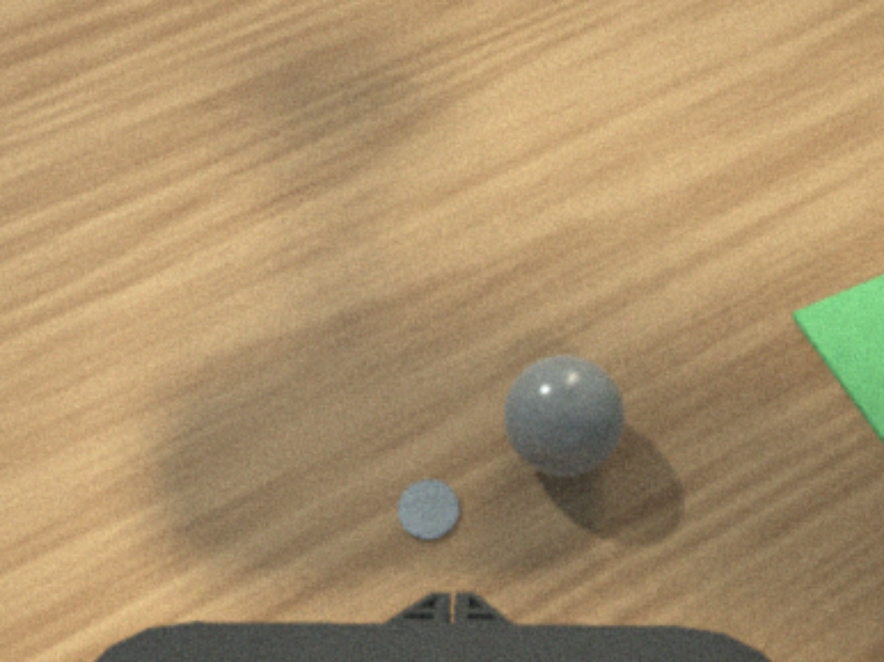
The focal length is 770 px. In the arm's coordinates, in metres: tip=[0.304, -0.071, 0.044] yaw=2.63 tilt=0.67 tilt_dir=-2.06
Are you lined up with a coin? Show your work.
Coin: pixel (429, 509)
Spot straight below the gripper: (467, 654)
Offset right in the image: about -0.013 m
Offset up in the image: about 0.047 m
Image right, in the arm's axes = (cos(yaw), sin(yaw)) = (cos(2.63), sin(2.63)) = (-0.872, 0.490)
Image up, in the arm's axes = (-sin(yaw), cos(yaw)) = (-0.490, -0.872)
Move = offset right * image right + offset up * image up = -0.013 * (-0.872, 0.490) + 0.047 * (-0.490, -0.872) = (-0.012, -0.047) m
Goal = tip + move = (0.304, -0.071) + (-0.012, -0.047) = (0.292, -0.118) m
Distance to move = sqrt((-0.012)^2 + (-0.047)^2) = 0.049 m
Lined up (within 0.02 m)? 0.049 >= 0.02, so no
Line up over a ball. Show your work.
Ball: pixel (564, 415)
Spot straight below the gripper: (467, 654)
Offset right in the image: about 0.031 m
Offset up in the image: about 0.066 m
Image right, in the arm's axes = (cos(yaw), sin(yaw)) = (cos(2.63), sin(2.63)) = (-0.872, 0.490)
Image up, in the arm's axes = (-sin(yaw), cos(yaw)) = (-0.490, -0.872)
Move = offset right * image right + offset up * image up = 0.031 * (-0.872, 0.490) + 0.066 * (-0.490, -0.872) = (-0.059, -0.042) m
Goal = tip + move = (0.304, -0.071) + (-0.059, -0.042) = (0.245, -0.113) m
Distance to move = sqrt((-0.059)^2 + (-0.042)^2) = 0.072 m
Lined up to begin with (within 0.02 m)? 0.072 >= 0.02, so no
